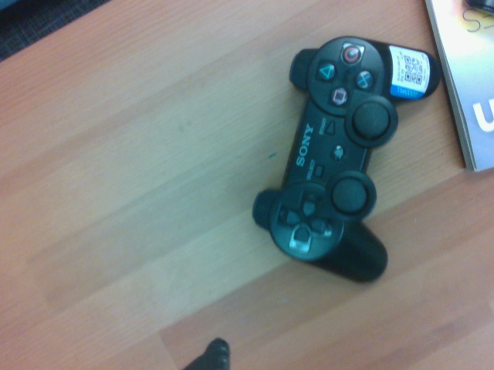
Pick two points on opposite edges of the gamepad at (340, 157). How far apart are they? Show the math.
Physical size ≈ 13.1 cm
Edges: (311, 262), (374, 41)
Size in pixels = √((374 - 311)² + (262 - 41)²) = 230 px
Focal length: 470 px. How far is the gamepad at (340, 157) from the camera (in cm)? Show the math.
Distance from the camera = focal length · physical size / size in pixels = 470 · 13.1 / 230 = 26.8 cm
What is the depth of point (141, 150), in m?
0.308
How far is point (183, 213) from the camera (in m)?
0.307
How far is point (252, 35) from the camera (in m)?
0.305
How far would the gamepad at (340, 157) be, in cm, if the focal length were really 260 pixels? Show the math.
Distance from the camera = focal length · physical size / size in pixels = 260 · 13.1 / 230 = 14.8 cm
